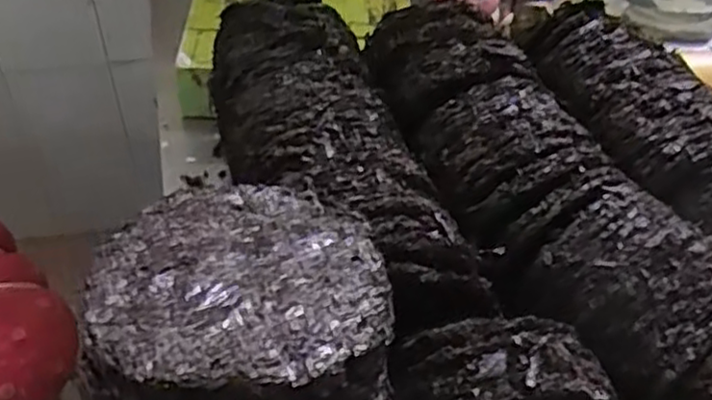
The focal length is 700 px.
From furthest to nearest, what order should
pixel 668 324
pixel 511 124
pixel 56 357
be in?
1. pixel 56 357
2. pixel 511 124
3. pixel 668 324

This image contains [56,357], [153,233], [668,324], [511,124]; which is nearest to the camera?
[153,233]

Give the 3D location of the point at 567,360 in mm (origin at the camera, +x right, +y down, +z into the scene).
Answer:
(169, 128, 556)

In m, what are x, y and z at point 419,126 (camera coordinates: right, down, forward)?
(0.075, -0.086, 0.820)

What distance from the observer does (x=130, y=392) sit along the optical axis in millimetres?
415

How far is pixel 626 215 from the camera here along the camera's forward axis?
25.81 inches

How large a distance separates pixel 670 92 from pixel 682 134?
0.067m

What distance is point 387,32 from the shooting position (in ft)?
3.038

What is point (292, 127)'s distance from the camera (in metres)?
0.753

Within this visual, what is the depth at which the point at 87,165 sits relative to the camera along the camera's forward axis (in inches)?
61.56

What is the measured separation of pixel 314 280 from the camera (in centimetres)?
48.2

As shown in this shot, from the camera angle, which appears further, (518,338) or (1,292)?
(1,292)

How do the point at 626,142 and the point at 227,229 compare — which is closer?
the point at 227,229

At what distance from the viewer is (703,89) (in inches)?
31.79

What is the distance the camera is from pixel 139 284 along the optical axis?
18.52 inches

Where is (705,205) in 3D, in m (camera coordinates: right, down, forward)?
(0.375, 0.006, 0.737)

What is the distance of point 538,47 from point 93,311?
2.234 feet

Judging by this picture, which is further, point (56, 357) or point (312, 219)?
point (56, 357)

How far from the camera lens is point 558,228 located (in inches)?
26.22

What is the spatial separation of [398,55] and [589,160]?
0.291 meters

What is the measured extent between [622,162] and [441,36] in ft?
0.895

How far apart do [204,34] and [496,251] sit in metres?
0.622

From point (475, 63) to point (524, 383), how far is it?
0.410 metres
